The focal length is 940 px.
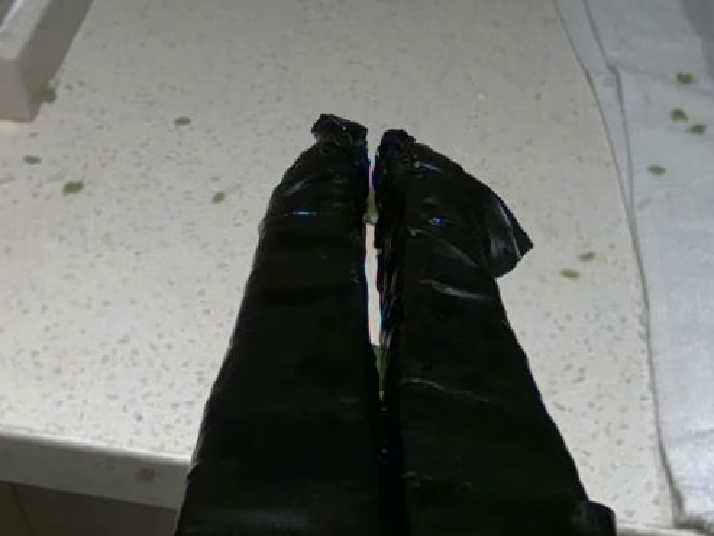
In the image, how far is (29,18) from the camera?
0.465 meters

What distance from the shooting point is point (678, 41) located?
556 mm

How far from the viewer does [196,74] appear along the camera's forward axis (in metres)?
0.509

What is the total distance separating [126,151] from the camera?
46.2cm

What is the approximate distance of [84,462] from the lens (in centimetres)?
36.0

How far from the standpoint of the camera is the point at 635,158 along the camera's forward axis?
19.02 inches

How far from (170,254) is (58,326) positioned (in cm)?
6.0

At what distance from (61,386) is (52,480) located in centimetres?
3.9

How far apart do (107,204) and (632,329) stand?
0.240m

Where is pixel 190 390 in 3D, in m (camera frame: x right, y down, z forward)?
(-0.066, 0.048, 0.372)

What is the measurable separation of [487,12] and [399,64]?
0.077m

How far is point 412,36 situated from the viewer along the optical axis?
0.546 metres

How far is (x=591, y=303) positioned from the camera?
0.421 m

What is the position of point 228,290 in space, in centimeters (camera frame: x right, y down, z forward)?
(-5.6, 1.0, 40.8)

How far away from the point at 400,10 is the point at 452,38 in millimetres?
39

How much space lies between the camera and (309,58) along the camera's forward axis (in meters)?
0.524

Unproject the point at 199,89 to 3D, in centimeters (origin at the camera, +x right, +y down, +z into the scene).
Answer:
(-8.5, -9.6, 49.9)

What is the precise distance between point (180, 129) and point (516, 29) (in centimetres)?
21.0
